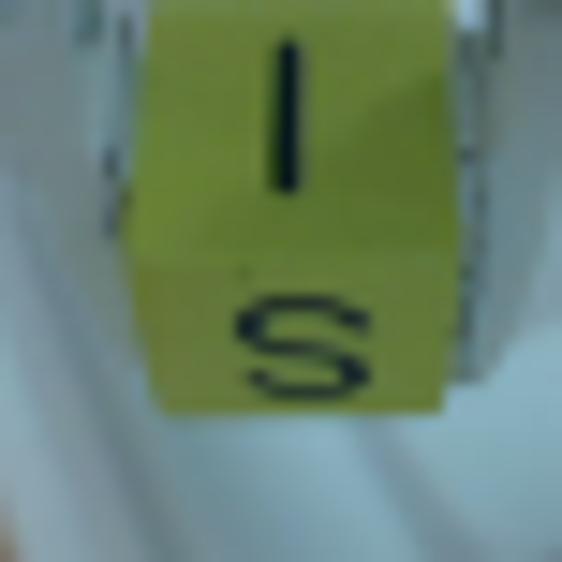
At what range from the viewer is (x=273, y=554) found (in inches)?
12.17

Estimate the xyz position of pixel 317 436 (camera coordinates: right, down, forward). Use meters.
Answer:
(0.008, 0.033, 0.326)

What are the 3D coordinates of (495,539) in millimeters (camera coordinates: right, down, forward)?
(43, 52, 309)

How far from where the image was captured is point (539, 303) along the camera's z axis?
0.347 meters

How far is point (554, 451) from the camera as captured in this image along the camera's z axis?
321 millimetres

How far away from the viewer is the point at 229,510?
31.6 cm

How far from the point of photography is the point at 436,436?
0.326 m

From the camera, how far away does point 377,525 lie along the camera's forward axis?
1.025 feet

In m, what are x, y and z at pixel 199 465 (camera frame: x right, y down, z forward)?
(-0.017, 0.038, 0.323)

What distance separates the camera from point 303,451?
0.324 metres

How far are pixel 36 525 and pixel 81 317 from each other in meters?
0.134

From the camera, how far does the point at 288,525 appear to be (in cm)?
31.3

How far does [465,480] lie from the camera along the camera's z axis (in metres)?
0.318
